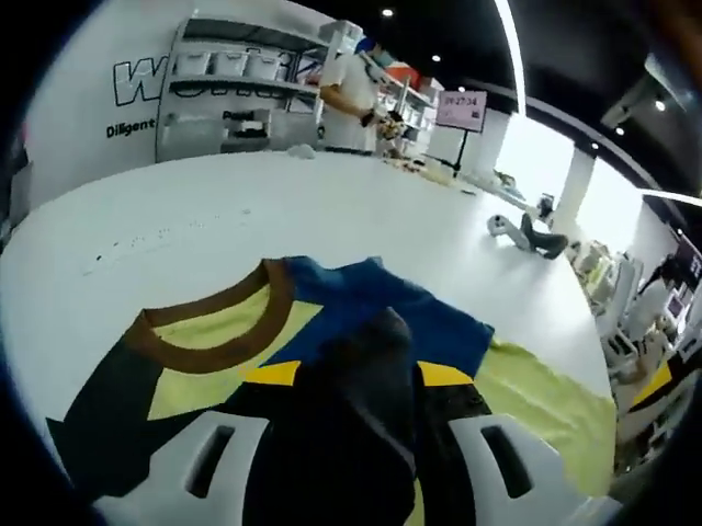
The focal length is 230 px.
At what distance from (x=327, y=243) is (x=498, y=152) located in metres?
5.503

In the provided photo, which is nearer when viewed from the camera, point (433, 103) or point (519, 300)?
point (519, 300)

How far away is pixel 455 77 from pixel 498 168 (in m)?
2.254

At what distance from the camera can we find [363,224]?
360mm

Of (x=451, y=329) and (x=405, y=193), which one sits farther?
(x=405, y=193)

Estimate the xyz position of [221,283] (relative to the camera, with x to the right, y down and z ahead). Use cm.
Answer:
(-11.9, 1.8, 18.0)

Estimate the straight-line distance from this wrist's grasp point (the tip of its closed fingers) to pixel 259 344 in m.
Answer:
0.064

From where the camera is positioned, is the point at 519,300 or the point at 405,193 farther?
the point at 405,193

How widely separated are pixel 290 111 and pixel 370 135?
1.747 metres

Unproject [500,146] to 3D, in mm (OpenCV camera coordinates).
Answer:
(3212, -2590, 3983)

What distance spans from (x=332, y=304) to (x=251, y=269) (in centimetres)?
8.8

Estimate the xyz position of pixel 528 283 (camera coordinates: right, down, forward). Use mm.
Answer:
(303, 37, 329)

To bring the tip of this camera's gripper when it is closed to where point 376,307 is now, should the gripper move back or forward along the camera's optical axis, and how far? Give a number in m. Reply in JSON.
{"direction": "forward", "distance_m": 0.070}

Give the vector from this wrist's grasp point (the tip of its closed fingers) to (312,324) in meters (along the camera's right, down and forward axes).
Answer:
(-0.030, -0.004, 0.042)

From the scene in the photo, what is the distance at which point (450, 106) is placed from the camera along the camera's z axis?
1.587 meters

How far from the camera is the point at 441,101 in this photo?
1.676 meters

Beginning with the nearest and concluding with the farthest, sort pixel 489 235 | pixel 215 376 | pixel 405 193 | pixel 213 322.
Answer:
pixel 215 376, pixel 213 322, pixel 489 235, pixel 405 193

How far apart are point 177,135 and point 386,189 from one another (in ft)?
5.246

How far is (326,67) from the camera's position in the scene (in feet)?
3.313

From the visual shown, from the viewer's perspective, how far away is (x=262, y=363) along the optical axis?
128mm

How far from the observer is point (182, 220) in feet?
0.823

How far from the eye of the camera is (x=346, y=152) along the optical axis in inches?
47.09

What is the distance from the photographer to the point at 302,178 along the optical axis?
53.3 cm

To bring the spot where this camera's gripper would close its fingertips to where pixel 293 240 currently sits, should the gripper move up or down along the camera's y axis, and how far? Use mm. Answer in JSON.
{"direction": "up", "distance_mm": 77}

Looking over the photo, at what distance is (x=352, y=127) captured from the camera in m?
1.162

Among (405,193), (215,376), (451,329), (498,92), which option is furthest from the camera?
(498,92)

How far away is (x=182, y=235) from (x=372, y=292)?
234 millimetres
